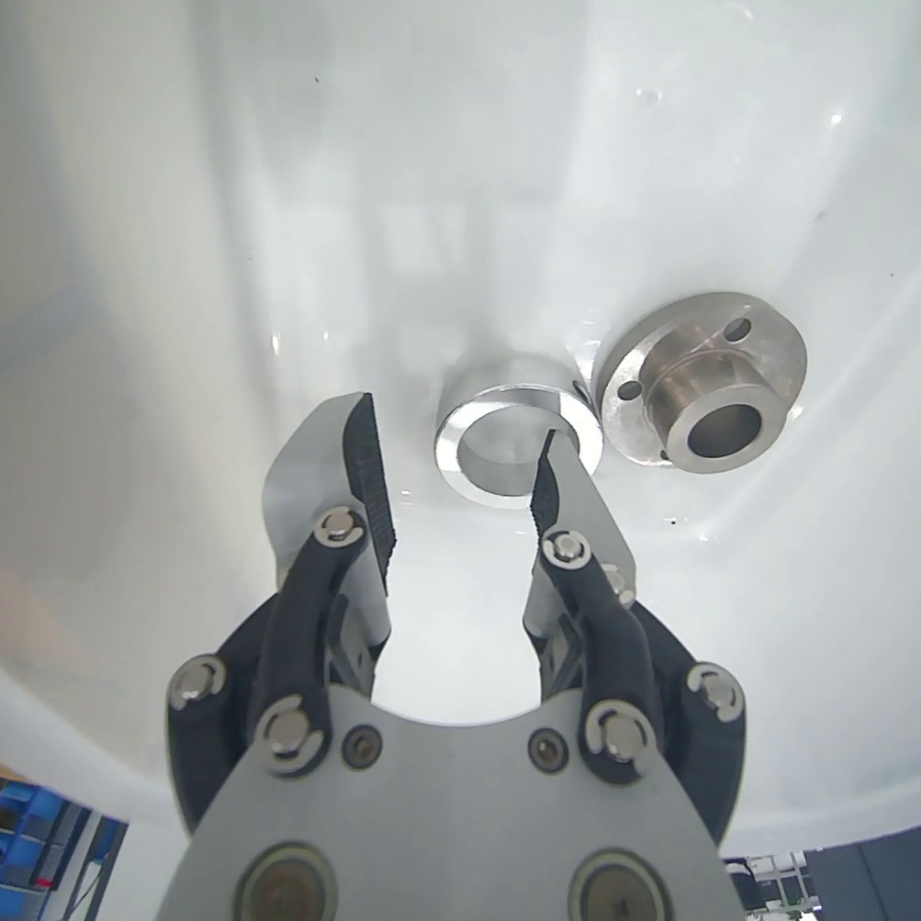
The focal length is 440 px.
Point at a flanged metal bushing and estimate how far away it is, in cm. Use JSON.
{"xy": [702, 390], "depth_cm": 10.5}
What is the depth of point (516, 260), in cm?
10.8
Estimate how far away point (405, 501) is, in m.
0.17
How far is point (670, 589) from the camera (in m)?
0.18
